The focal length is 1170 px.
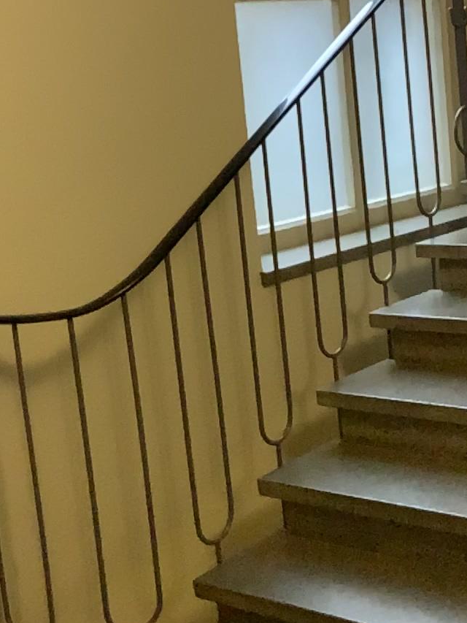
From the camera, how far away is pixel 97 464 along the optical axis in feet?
10.6

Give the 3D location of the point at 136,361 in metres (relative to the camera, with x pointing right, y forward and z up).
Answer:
(-0.27, 3.28, -0.14)

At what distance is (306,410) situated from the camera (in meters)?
3.75

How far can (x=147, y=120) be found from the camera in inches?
130

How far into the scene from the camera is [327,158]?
3.98m

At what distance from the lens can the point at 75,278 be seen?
3159 mm

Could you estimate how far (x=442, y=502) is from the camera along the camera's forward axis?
2960mm

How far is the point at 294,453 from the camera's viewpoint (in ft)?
11.8

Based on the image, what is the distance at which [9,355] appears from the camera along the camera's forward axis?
118 inches

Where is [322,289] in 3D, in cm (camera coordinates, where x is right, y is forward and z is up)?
(29, 381, 7)

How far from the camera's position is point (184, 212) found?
9.95 feet
